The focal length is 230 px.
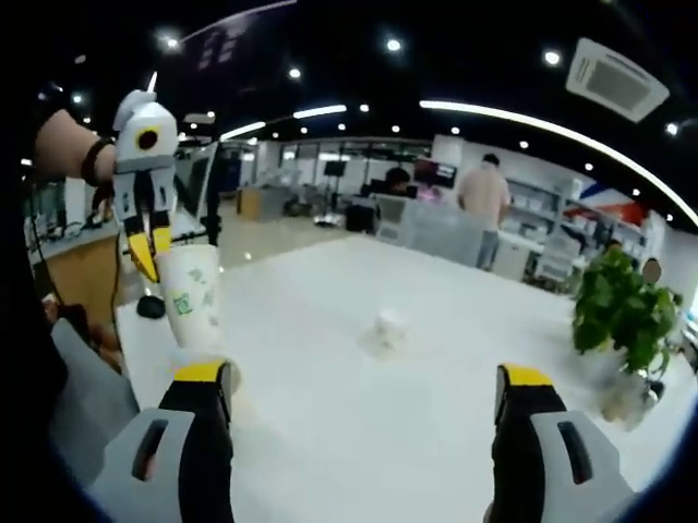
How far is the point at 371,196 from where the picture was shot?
15.825ft

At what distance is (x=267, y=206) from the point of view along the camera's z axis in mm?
4825

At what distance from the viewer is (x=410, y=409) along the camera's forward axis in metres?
0.30

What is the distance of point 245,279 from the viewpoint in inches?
24.50

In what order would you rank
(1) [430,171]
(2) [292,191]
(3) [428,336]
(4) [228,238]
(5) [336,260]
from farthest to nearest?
(2) [292,191]
(4) [228,238]
(1) [430,171]
(5) [336,260]
(3) [428,336]

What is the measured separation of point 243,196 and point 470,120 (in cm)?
530.0

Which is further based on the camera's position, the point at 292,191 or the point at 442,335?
the point at 292,191

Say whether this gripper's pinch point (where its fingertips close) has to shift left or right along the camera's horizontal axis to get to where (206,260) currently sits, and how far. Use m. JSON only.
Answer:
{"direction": "left", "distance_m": 0.139}

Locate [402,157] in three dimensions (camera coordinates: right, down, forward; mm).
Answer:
(1027, -2616, 5104)

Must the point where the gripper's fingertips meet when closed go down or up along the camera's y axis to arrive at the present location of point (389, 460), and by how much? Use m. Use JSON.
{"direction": "down", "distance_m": 0.188}

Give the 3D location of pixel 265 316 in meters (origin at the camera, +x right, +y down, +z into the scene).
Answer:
(-0.211, 0.113, 0.476)

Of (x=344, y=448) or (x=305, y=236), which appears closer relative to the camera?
(x=344, y=448)

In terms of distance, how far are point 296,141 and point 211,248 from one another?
19.895 ft

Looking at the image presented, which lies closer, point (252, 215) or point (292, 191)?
point (252, 215)

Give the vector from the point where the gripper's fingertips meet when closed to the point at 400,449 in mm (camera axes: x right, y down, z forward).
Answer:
(41, 185, 101)

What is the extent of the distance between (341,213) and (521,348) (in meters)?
5.17

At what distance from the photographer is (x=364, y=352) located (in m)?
0.42

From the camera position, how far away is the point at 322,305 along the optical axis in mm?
557

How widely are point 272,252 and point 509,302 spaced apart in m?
3.06

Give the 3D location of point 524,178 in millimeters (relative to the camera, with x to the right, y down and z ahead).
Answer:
(3465, -1857, 3755)

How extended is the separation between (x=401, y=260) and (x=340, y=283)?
37.8 cm

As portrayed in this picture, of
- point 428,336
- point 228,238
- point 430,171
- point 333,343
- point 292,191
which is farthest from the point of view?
point 292,191

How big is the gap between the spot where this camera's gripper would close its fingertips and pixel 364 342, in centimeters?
33.1

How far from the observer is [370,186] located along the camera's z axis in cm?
494.6

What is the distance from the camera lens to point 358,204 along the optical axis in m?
4.71

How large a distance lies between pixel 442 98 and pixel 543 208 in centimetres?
298.7

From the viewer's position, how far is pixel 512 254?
236.0 centimetres
